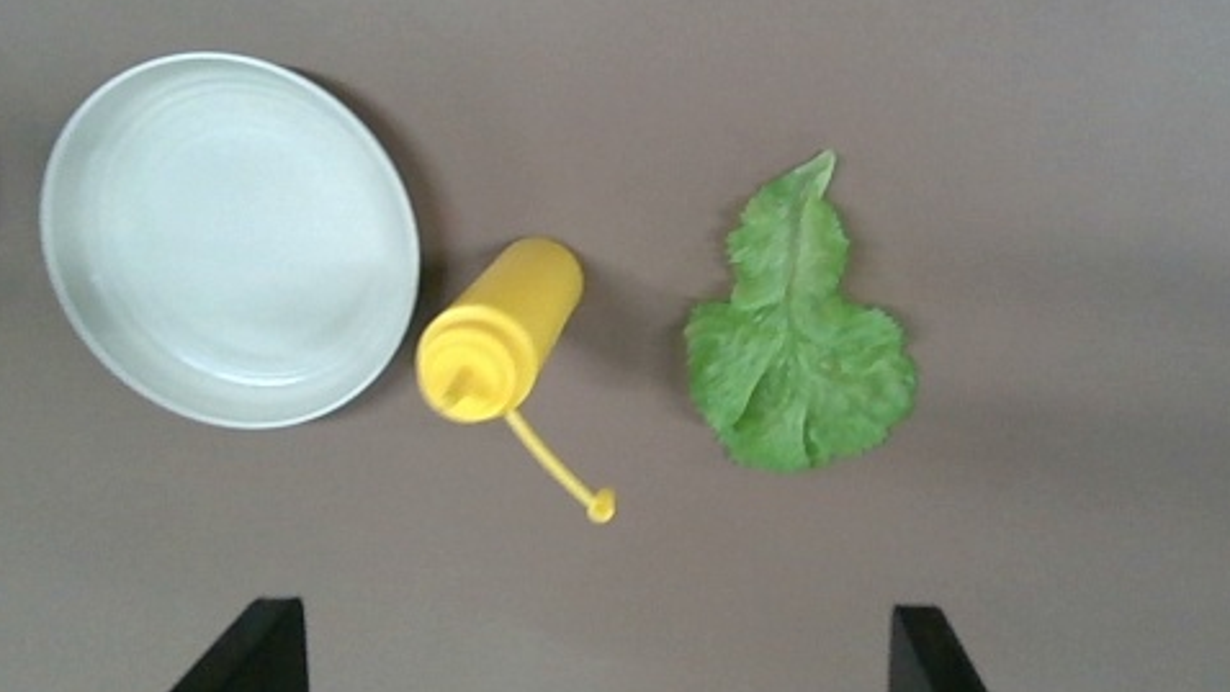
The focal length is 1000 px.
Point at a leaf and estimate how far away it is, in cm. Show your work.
Location: (801, 371)
Endpoints: (741, 219), (834, 459)
Size in the image = √((834 − 741)² + (459 − 219)²) = 257 px
Actual size ≈ 13.8 cm
Distance = focal length × actual size / size in the image = 1000 × 13.8 / 257 = 53.7 cm
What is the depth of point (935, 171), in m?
0.50
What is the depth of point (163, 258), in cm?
53.7
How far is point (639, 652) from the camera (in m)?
0.58
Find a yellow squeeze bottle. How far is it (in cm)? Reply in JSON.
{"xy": [479, 353], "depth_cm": 37.9}
